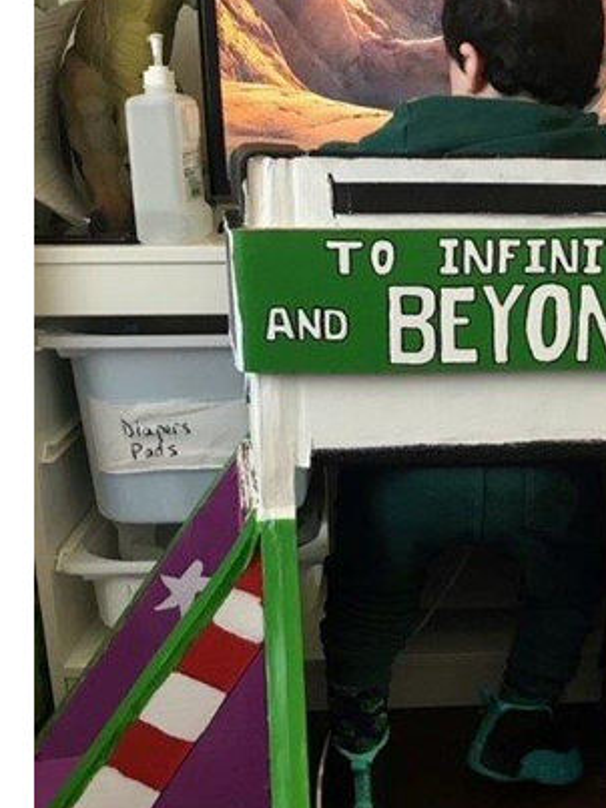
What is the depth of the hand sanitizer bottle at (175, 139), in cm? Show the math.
Opposite edges: (155, 33), (176, 245)
True span ≈ 23.0 cm
Span in pixels = √((176 − 155)² + (245 − 33)²) = 213 px
Focal length ≈ 1130 px
Depth = focal length × true span ÷ span in pixels = 1130 × 23.0 ÷ 213 = 122.0 cm
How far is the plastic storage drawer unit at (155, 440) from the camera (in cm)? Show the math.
Opposite edges: (39, 343), (228, 343)
True span ≈ 21.6 cm
Span in pixels = 228 − 39 = 189 px
Depth = focal length × true span ÷ span in pixels = 1130 × 21.6 ÷ 189 = 129.1 cm
